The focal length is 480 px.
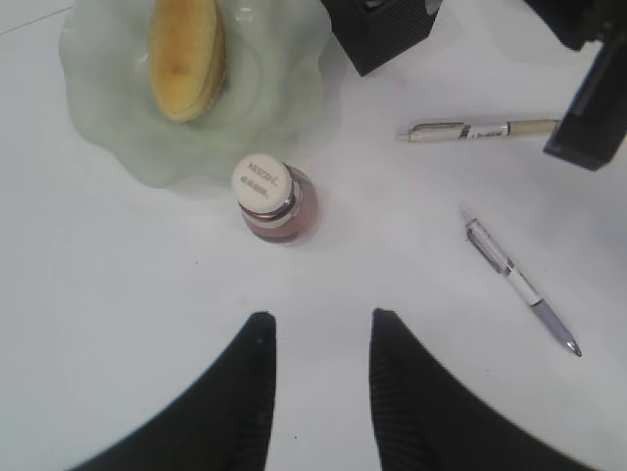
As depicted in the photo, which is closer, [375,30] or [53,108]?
[375,30]

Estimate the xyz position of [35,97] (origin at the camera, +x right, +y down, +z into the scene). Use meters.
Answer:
(-0.254, -0.111, 0.445)

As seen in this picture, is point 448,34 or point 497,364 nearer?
point 497,364

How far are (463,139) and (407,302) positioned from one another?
15.0 cm

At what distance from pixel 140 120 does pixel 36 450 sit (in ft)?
0.973

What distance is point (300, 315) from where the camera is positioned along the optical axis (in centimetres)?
41.3

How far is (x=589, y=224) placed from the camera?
410mm

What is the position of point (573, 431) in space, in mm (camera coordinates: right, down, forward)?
(211, 171, 394)

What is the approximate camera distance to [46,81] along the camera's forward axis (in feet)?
1.463

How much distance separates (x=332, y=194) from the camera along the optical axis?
42.3 centimetres

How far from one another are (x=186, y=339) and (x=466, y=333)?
238mm

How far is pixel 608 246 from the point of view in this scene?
40.7 cm

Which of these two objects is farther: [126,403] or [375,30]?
[126,403]

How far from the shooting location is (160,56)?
374 mm

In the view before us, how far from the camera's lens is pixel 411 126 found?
426 mm

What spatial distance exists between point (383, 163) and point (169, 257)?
20.5 cm

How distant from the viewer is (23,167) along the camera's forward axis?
1.438ft

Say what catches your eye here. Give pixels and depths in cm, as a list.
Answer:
- plate (117, 127): 40.1 cm
